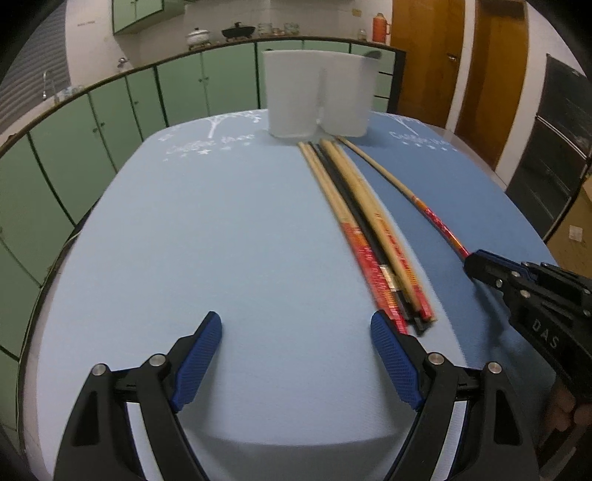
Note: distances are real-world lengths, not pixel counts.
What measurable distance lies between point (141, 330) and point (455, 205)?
0.295 metres

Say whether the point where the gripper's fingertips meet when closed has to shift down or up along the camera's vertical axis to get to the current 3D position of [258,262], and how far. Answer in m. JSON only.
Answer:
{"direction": "up", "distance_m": 0.027}

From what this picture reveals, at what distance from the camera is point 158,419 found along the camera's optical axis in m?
0.042

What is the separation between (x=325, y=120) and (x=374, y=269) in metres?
0.238

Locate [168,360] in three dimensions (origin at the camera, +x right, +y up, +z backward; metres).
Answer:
(-0.048, -0.041, -0.068)

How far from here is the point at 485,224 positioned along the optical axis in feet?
0.583

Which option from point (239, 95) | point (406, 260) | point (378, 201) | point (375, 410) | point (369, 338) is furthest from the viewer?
point (239, 95)

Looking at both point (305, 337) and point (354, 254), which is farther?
point (354, 254)

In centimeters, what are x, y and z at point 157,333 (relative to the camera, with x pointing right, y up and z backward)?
(-8.3, -4.9, -11.3)

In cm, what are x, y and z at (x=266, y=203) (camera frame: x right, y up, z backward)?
(-2.5, 4.0, -18.5)

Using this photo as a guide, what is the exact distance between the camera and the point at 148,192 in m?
0.205

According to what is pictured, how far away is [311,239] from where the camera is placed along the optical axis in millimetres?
160

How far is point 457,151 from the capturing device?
29.5 centimetres

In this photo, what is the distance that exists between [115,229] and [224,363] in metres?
0.174

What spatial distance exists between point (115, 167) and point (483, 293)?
180.5cm

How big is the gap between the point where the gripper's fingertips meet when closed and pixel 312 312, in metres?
0.011

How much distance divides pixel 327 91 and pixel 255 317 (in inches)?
10.83

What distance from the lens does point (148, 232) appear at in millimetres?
166

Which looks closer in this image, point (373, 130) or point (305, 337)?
point (305, 337)

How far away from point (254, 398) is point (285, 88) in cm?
29.6

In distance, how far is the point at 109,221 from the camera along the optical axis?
178mm

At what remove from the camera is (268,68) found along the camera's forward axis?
0.660 feet

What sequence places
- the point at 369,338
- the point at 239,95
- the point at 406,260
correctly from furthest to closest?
the point at 239,95
the point at 406,260
the point at 369,338

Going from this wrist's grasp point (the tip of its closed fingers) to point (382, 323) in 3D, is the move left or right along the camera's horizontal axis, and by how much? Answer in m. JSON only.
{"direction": "right", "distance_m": 0.042}

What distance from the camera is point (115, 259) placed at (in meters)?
0.148

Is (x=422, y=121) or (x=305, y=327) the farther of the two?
(x=422, y=121)

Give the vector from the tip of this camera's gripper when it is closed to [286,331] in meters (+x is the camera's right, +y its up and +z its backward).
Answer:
(-0.005, -0.009, 0.013)
